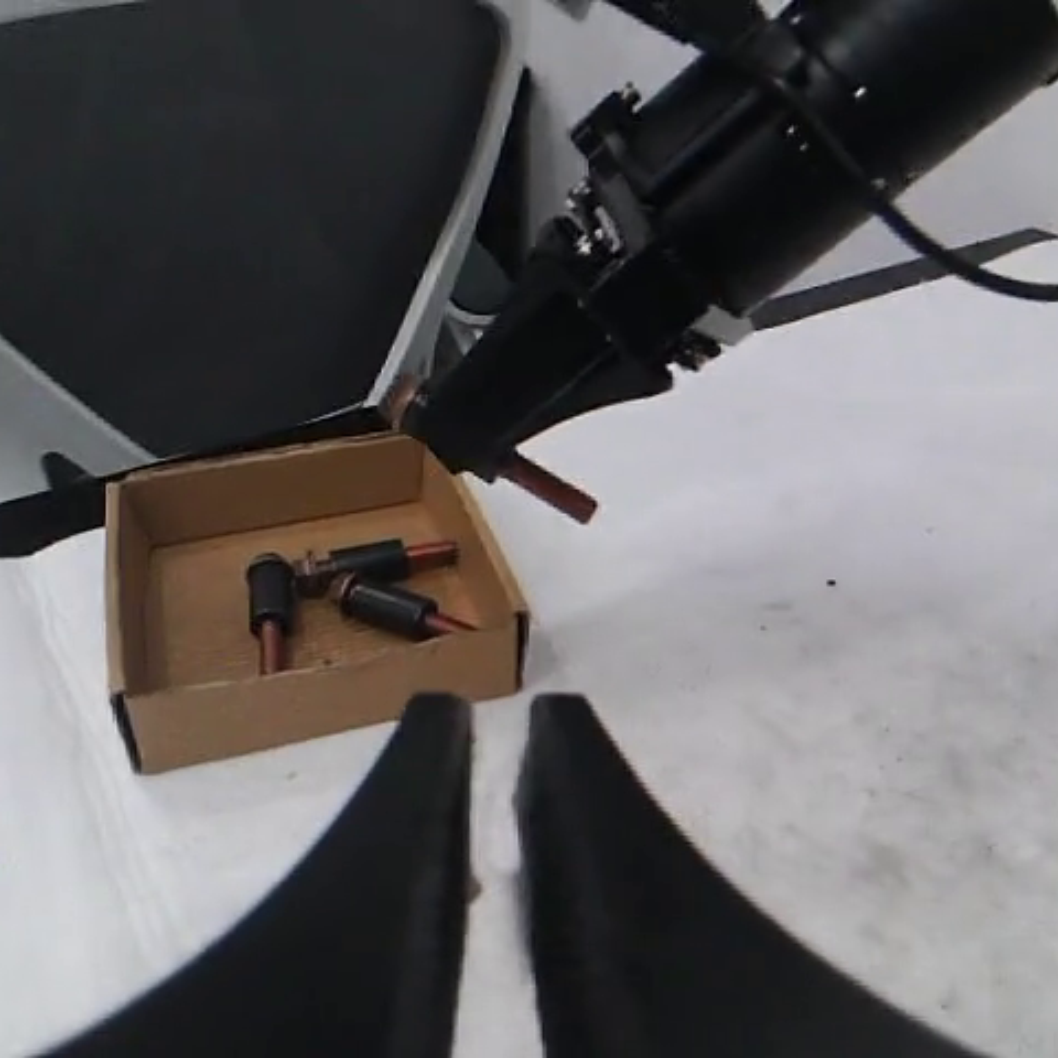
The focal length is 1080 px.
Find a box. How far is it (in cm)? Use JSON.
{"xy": [186, 523], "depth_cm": 52.4}
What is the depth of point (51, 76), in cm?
61.8
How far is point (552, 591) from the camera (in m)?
0.49
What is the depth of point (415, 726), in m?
0.11
